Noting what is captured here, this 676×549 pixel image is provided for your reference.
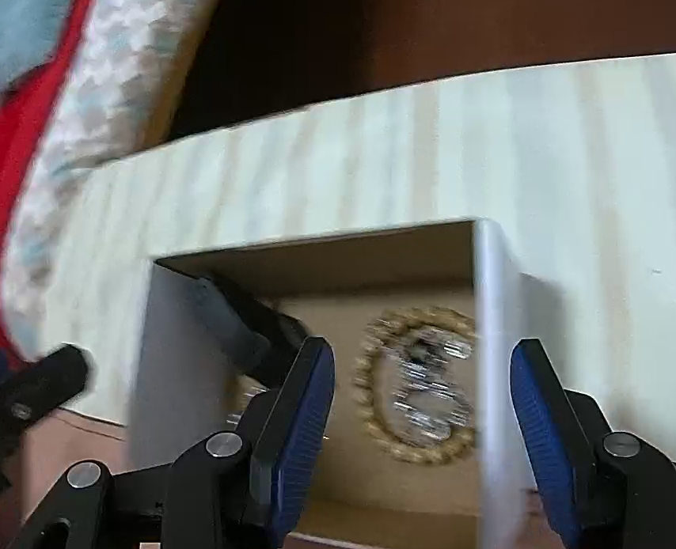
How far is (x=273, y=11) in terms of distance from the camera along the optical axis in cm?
110.4

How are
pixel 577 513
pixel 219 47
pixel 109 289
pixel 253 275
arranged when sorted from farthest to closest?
pixel 219 47 → pixel 109 289 → pixel 253 275 → pixel 577 513

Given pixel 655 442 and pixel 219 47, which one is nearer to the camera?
pixel 655 442

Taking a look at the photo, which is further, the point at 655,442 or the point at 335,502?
the point at 335,502

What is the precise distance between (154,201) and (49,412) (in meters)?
0.260

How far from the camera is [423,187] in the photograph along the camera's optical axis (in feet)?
0.844

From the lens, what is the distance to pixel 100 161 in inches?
18.77

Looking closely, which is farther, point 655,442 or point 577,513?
point 655,442

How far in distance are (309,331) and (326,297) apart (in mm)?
20

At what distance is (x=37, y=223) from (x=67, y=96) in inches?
6.52

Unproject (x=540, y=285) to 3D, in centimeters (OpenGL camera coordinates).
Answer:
(9.3, -0.6, -21.2)

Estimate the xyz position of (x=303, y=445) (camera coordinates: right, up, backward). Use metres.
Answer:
(-0.007, -0.033, -0.091)

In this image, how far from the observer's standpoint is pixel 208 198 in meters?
0.338

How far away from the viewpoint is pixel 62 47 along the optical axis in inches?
20.56

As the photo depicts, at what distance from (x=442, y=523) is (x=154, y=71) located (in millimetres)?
541

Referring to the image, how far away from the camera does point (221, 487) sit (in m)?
0.074

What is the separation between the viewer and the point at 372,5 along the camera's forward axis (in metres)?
0.949

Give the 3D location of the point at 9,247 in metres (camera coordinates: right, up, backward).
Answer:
(-0.349, 0.017, -0.428)

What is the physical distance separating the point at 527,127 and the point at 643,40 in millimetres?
655

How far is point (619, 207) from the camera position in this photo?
0.656 ft

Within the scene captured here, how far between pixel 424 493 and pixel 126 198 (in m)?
0.334

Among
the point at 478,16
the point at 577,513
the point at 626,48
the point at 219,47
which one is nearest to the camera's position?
the point at 577,513

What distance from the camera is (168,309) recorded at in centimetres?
24.9
